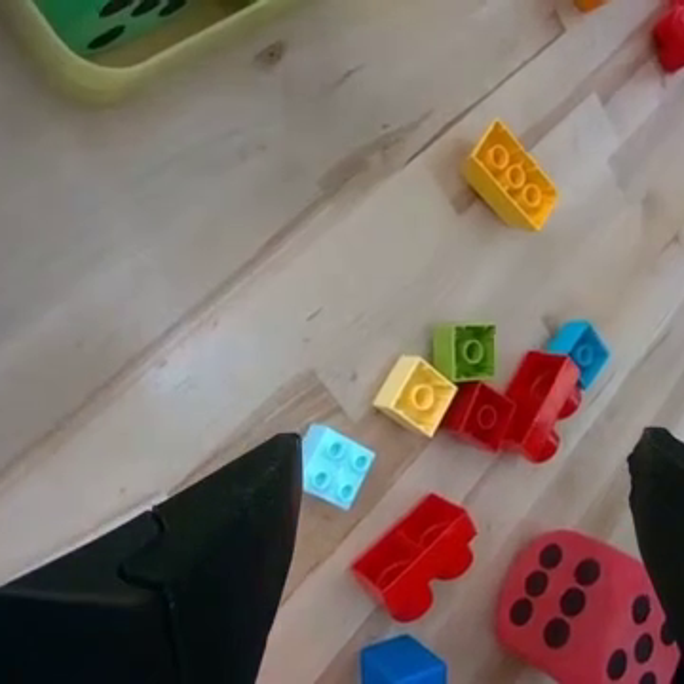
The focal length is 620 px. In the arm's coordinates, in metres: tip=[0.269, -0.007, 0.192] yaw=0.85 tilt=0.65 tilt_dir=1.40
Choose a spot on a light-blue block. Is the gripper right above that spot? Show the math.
Light-blue block: pixel (337, 462)
Going straight down, the gripper lands at: (188, 379)
Gap right in the picture ≈ 0.067 m
Gap up in the picture ≈ -0.043 m
Picture right, in the arm's axes = (cos(yaw), sin(yaw)) = (cos(0.85), sin(0.85)) = (0.660, 0.751)
Picture up, in the arm's axes = (-sin(yaw), cos(yaw)) = (-0.751, 0.660)
Move = gap right × picture right + gap up × picture up = 0.067 × (0.660, 0.751) + (-0.043) × (-0.751, 0.660) = (0.077, 0.022) m
New position = tip + move = (0.269, -0.007) + (0.077, 0.022) = (0.346, 0.015) m
Distance to move = √(0.077² + 0.022²) = 0.080 m
Lined up (within 0.02 m)? 0.080 ≥ 0.02, so no
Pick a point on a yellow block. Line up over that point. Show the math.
Yellow block: pixel (502, 171)
Going straight down, the gripper lands at: (188, 379)
Gap right in the picture ≈ 0.172 m
Gap up in the picture ≈ 0.114 m
Picture right, in the arm's axes = (cos(yaw), sin(yaw)) = (cos(0.85), sin(0.85)) = (0.660, 0.751)
Picture up, in the arm's axes = (-sin(yaw), cos(yaw)) = (-0.751, 0.660)
Move = gap right × picture right + gap up × picture up = 0.172 × (0.660, 0.751) + 0.114 × (-0.751, 0.660) = (0.028, 0.204) m
New position = tip + move = (0.269, -0.007) + (0.028, 0.204) = (0.297, 0.197) m
Distance to move = √(0.028² + 0.204²) = 0.206 m
Lined up already (within 0.02 m)? 0.206 ≥ 0.02, so no
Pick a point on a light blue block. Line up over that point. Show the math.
Light blue block: pixel (578, 342)
Going straight down, the gripper lands at: (188, 379)
Gap right in the picture ≈ 0.237 m
Gap up in the picture ≈ 0.015 m
Picture right, in the arm's axes = (cos(yaw), sin(yaw)) = (cos(0.85), sin(0.85)) = (0.660, 0.751)
Picture up, in the arm's axes = (-sin(yaw), cos(yaw)) = (-0.751, 0.660)
Move = gap right × picture right + gap up × picture up = 0.237 × (0.660, 0.751) + 0.015 × (-0.751, 0.660) = (0.145, 0.188) m
New position = tip + move = (0.269, -0.007) + (0.145, 0.188) = (0.414, 0.181) m
Distance to move = √(0.145² + 0.188²) = 0.237 m
Lined up already (within 0.02 m)? 0.237 ≥ 0.02, so no
